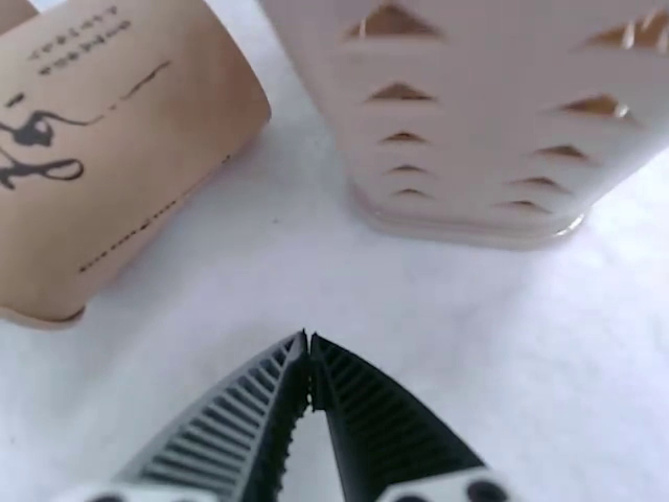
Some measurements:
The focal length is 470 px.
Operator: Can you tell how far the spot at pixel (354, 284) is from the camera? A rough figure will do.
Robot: 18 cm.
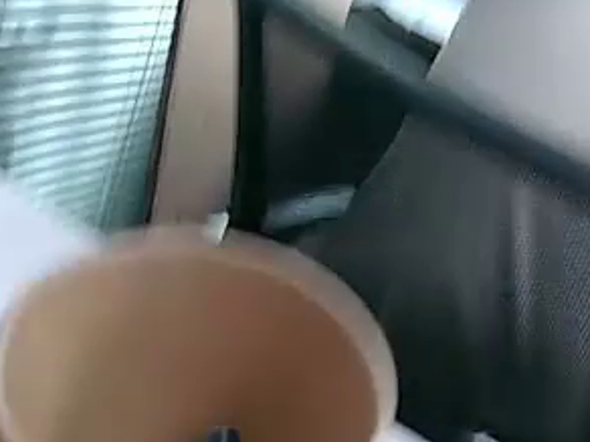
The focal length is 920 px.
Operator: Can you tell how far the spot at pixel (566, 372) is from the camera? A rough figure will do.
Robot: 67 cm.
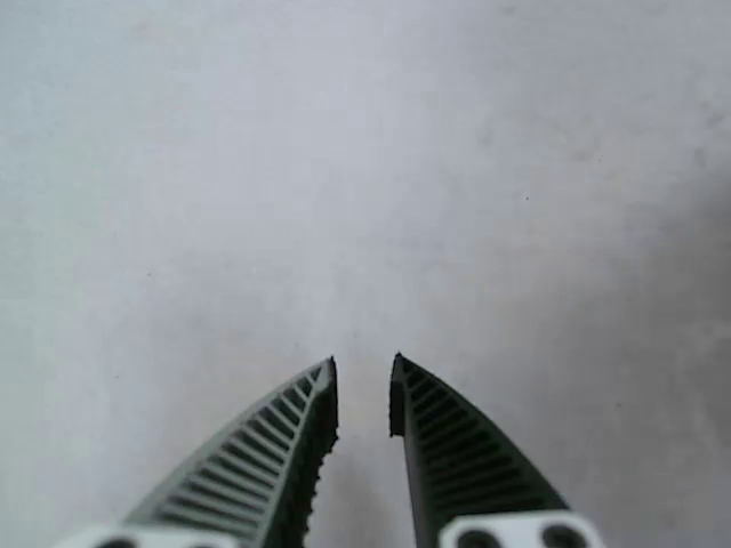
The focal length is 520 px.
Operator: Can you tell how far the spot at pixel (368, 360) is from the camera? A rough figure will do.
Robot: 14 cm.
